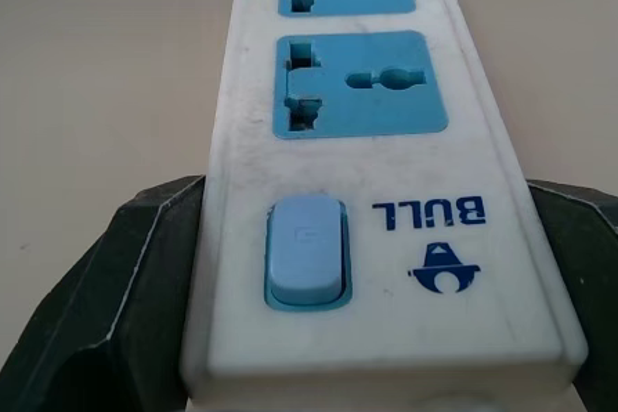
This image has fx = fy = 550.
| true distance the power strip at pixel (378, 288) to the switch at pixel (304, 257) | 1 centimetre |
| the switch measured width | 1 centimetre |
| lens-to-switch distance | 8 centimetres |
